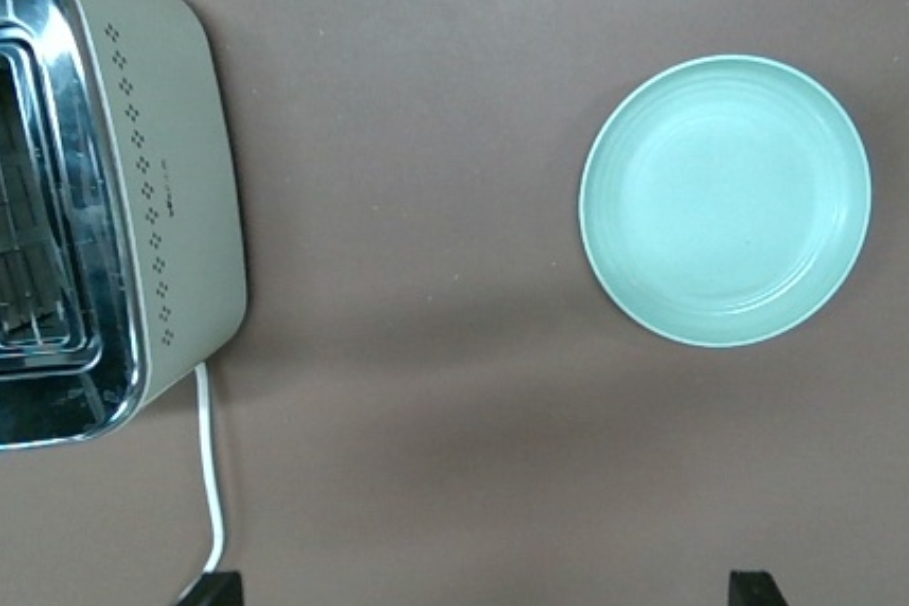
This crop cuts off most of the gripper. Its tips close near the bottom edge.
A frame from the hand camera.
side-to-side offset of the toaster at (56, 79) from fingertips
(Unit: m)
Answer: My estimate is 0.215 metres left.
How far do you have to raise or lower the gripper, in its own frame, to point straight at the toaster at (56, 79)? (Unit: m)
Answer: It's 0.135 metres up in the gripper's frame.
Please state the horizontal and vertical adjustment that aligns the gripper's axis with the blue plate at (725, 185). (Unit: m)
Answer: Move 0.138 metres right and 0.091 metres up.
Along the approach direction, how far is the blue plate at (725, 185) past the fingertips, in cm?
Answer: That'd be 41.8 centimetres.
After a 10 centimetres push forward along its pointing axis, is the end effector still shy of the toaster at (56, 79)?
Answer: Yes.
